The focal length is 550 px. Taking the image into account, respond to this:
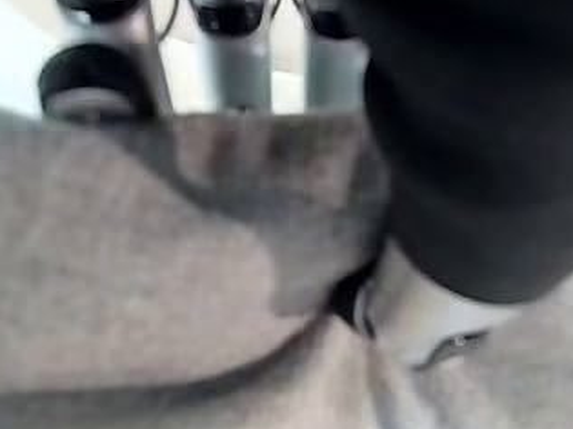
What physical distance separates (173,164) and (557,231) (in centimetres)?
6.0

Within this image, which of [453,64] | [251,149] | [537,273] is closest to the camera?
[453,64]

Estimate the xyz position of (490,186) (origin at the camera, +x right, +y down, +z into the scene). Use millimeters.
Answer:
(24, -3, 64)

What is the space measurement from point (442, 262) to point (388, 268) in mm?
15

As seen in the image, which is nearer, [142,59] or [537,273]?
[537,273]

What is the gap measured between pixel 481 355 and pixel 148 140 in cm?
7.9

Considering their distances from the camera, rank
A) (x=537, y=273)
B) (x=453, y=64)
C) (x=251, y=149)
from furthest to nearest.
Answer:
(x=251, y=149) → (x=537, y=273) → (x=453, y=64)

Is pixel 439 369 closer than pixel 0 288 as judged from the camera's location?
No

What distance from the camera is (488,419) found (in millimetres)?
108

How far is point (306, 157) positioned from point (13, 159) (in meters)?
0.047

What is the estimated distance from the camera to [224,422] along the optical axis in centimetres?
9.6

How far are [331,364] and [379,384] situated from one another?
0.011 metres

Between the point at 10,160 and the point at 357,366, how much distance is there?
72mm

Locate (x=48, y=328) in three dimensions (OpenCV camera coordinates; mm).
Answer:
(-37, 18, 87)

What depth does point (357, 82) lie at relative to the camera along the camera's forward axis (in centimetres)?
12.6

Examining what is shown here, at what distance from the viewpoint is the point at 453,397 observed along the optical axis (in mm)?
109

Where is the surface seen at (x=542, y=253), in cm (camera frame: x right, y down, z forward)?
(3.4, 0.5, 7.0)

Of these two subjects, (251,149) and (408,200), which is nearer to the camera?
(408,200)

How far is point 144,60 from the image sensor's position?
10.6 cm

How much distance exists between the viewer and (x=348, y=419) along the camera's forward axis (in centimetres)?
10.4

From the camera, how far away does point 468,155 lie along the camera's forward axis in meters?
0.061

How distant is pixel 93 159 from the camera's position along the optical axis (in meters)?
0.091

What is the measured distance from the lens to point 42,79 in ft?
0.329
